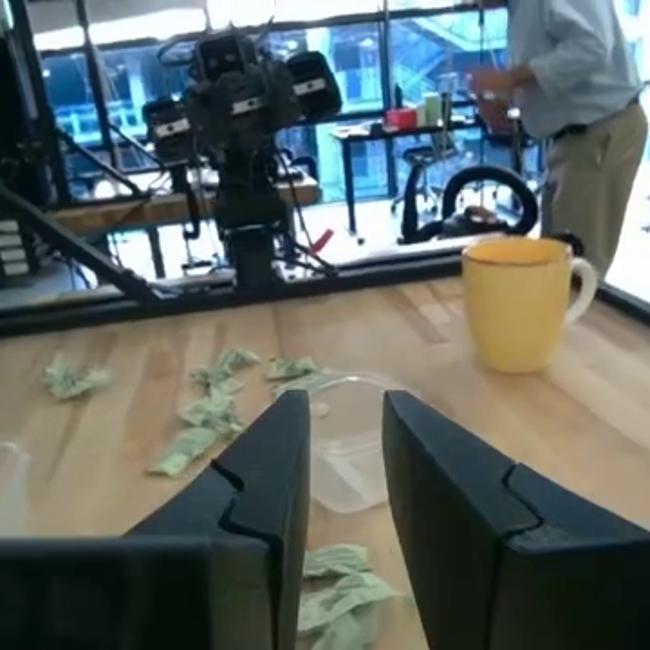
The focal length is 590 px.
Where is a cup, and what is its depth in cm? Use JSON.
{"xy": [519, 269], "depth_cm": 45.5}
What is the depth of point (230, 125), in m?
0.547
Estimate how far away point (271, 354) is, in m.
0.603
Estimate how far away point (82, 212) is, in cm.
169.1
